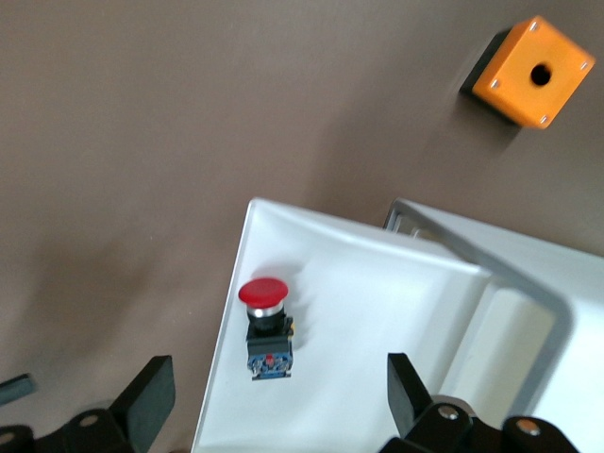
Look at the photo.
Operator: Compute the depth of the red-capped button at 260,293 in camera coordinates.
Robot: It's about 27.9 centimetres away.
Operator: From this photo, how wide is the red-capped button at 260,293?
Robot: The red-capped button at 260,293: about 3.7 centimetres.
